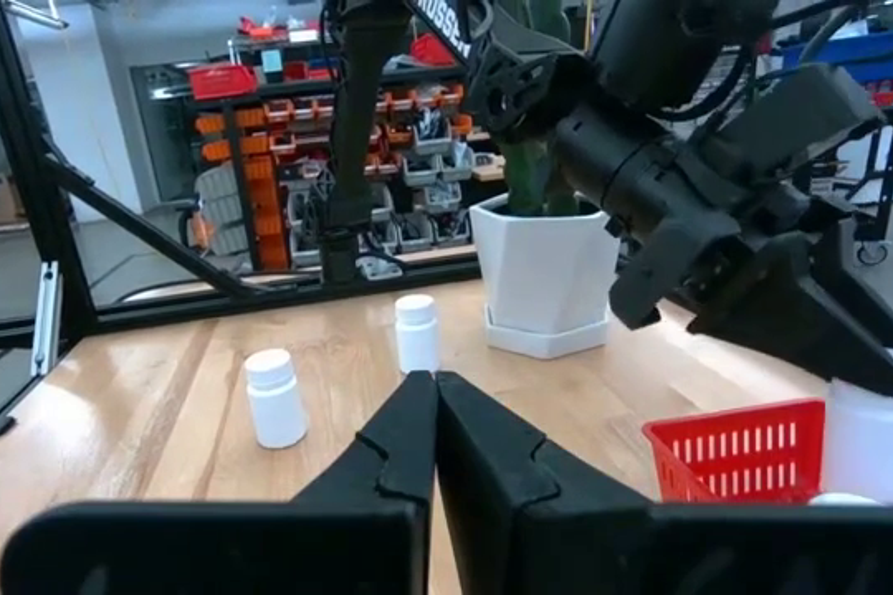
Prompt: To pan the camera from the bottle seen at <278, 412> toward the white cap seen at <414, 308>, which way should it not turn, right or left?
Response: left

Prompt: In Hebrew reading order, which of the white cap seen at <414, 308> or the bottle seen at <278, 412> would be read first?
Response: the white cap

